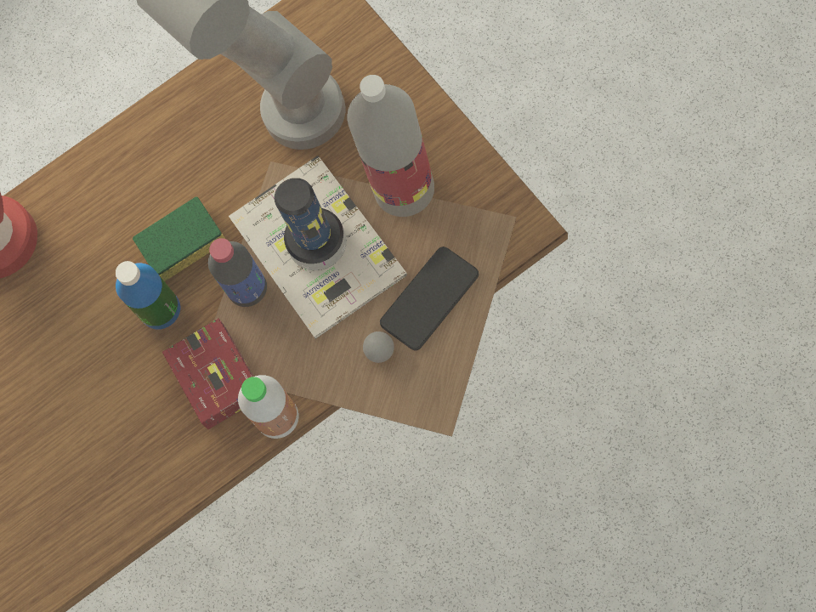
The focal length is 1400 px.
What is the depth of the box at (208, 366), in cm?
199.8
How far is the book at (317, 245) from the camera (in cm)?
198.5
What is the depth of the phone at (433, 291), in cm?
197.6
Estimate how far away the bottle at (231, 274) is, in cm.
186.7
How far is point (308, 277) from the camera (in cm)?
197.2
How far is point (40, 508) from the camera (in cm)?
192.1
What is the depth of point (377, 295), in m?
1.959
